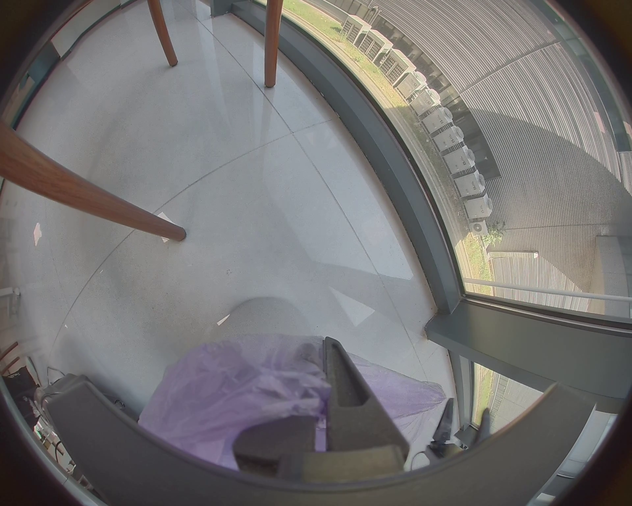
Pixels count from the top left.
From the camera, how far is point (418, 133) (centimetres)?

31.1 cm.

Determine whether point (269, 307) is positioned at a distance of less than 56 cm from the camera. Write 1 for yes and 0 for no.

1

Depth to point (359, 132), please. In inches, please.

13.7 in.

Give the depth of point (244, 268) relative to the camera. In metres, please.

0.320 m.

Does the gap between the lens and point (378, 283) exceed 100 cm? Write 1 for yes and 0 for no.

0

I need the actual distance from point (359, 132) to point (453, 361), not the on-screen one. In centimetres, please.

84.2 cm.

